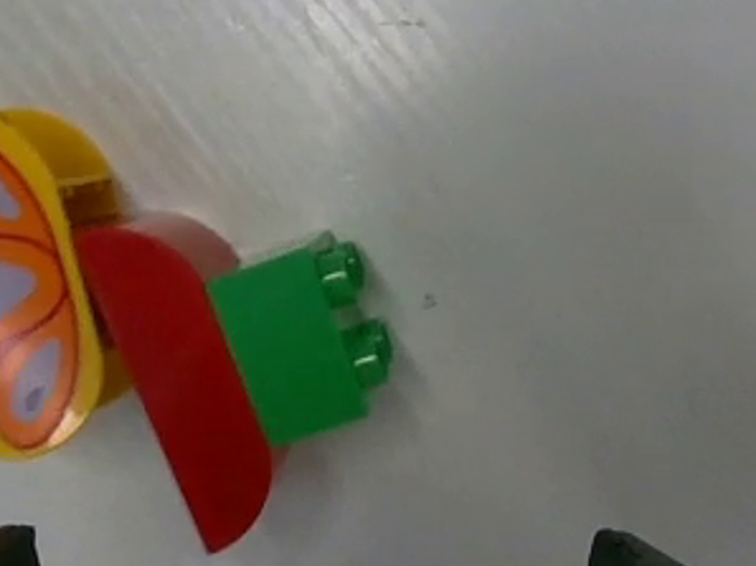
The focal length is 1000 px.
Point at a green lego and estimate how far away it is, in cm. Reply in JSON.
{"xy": [308, 354], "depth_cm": 17.3}
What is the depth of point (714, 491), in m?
0.20
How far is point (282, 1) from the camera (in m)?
0.19
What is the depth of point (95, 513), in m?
0.22
